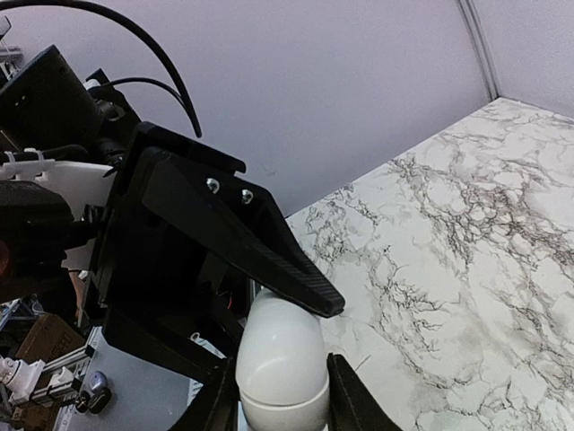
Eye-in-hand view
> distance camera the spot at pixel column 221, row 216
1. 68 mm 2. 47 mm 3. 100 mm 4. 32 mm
3
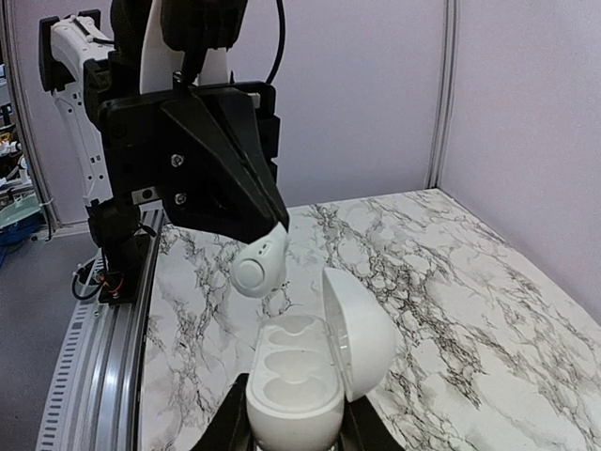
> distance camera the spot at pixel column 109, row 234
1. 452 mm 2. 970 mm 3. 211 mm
1
